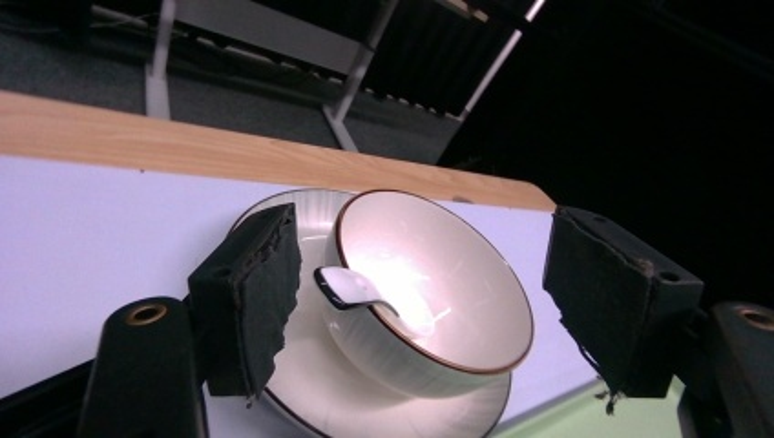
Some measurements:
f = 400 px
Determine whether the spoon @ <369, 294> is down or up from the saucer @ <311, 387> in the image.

Up

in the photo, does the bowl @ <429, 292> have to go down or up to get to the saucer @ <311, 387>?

Down

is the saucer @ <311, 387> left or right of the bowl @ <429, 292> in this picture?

Left

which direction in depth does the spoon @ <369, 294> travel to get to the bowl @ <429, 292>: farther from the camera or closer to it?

Farther

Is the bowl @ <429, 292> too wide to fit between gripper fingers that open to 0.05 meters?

Yes

